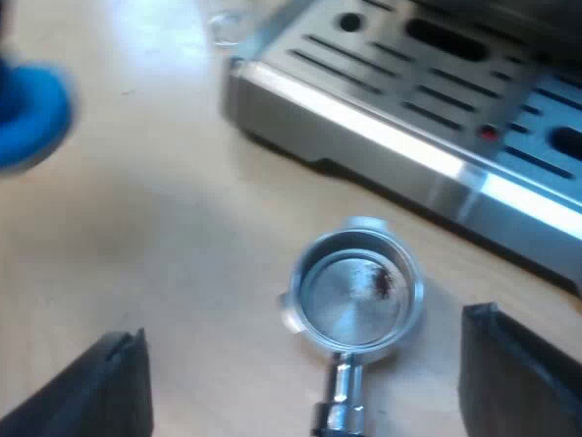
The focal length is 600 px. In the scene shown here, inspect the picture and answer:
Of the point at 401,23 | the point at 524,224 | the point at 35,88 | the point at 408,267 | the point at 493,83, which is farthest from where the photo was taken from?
the point at 401,23

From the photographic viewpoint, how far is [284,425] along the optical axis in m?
0.296

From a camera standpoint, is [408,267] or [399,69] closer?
[408,267]

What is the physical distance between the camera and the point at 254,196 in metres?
0.373

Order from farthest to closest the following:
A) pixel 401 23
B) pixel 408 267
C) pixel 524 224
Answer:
1. pixel 401 23
2. pixel 524 224
3. pixel 408 267

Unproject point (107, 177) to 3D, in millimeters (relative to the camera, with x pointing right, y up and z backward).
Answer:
(-118, 26, -388)

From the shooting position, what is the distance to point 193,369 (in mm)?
314

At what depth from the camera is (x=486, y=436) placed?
4.02 inches

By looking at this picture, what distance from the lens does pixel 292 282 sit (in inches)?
10.42

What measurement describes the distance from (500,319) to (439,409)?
213 millimetres

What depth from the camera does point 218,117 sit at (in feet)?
1.350

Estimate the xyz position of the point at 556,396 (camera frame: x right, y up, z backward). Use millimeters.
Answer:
(34, -23, -78)

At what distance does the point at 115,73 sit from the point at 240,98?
0.127 meters

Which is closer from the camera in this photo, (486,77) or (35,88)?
(35,88)

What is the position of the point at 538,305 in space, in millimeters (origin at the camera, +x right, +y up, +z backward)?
(133, -47, -322)

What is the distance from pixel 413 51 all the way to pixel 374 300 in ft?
0.524

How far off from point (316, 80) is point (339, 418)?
0.188 m

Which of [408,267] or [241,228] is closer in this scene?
[408,267]

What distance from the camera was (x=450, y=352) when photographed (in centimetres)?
31.1

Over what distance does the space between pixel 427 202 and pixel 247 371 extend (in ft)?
0.435

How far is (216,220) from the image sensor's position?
0.365 metres

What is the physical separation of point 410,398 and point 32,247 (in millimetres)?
234

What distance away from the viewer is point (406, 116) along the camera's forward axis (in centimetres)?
32.7
